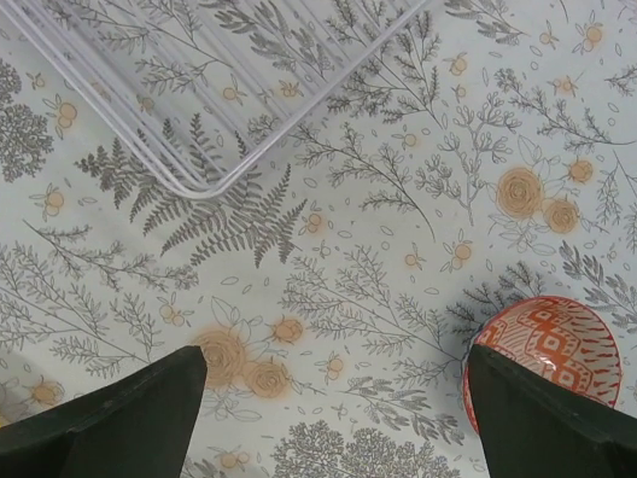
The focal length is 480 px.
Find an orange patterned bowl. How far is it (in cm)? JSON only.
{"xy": [550, 350], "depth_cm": 36.8}
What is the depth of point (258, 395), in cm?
35.2
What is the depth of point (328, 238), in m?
0.351
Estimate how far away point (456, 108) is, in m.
0.359
